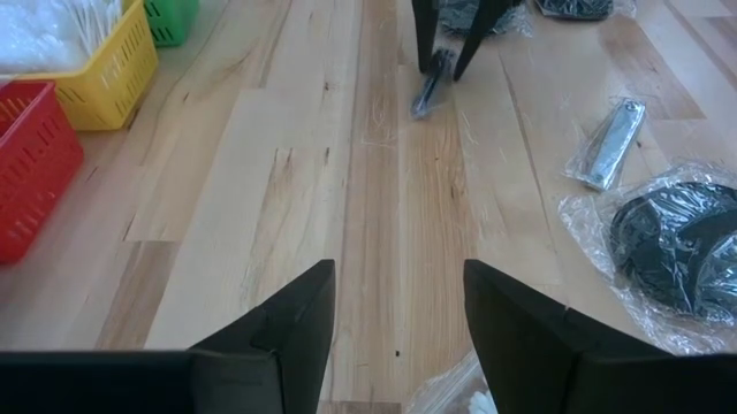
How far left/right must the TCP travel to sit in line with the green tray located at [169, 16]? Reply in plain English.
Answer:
To be in line with the green tray located at [169, 16], the fingertips should slide 0.192m left.
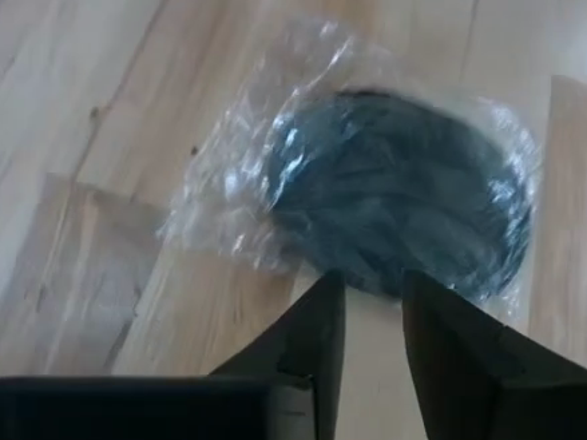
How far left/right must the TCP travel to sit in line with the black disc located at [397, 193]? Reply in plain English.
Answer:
To be in line with the black disc located at [397, 193], the fingertips should slide 0.010m right.
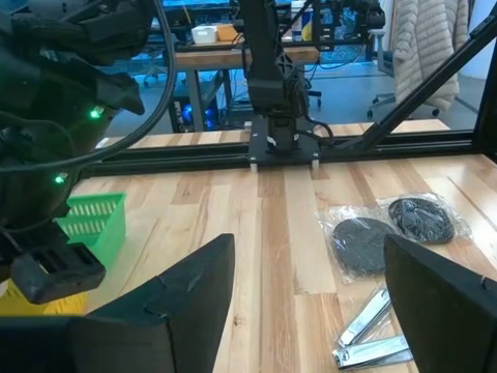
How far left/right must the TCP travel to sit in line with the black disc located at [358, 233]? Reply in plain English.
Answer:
To be in line with the black disc located at [358, 233], the fingertips should slide 0.081m right.
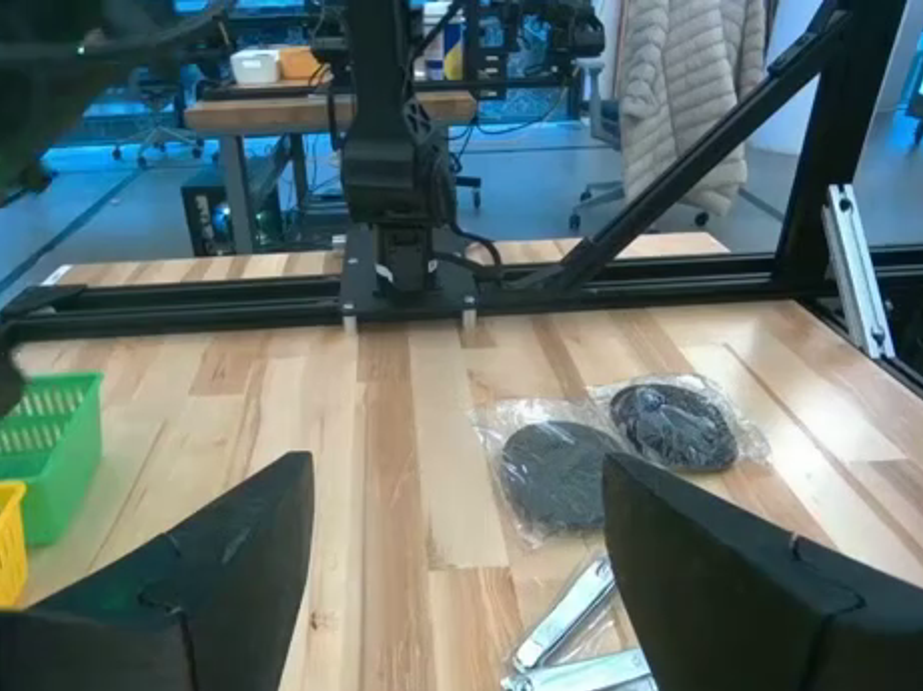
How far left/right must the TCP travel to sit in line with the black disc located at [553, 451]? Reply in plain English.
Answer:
To be in line with the black disc located at [553, 451], the fingertips should slide 0.081m right.
